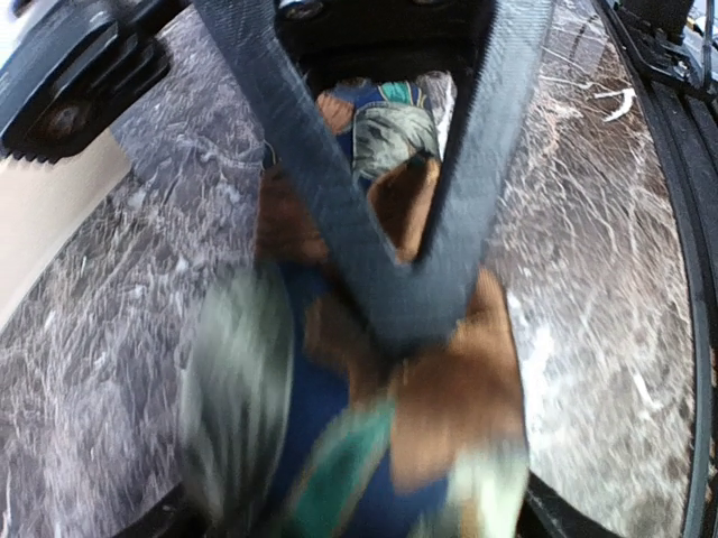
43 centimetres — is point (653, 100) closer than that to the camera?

Yes

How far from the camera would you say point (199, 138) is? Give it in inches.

7.0 inches

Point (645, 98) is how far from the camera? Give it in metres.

0.175 metres

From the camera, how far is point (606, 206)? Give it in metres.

0.137 metres

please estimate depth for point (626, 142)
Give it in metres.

0.155 metres

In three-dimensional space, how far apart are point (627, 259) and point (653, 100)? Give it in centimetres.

14.2 centimetres

